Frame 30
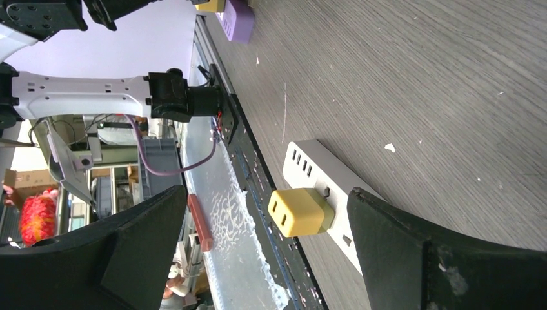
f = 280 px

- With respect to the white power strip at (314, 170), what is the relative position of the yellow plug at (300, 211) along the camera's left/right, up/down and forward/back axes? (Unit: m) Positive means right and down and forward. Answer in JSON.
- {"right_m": -0.017, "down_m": 0.032, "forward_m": -0.038}
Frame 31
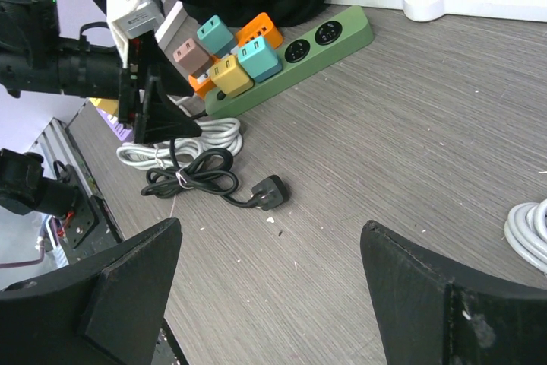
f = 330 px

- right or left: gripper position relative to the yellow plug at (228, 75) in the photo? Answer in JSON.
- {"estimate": "right"}
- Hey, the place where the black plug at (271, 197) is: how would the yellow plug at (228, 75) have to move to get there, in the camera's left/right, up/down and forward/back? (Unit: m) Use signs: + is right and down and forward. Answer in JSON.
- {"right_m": 0.055, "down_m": 0.153, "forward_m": -0.041}
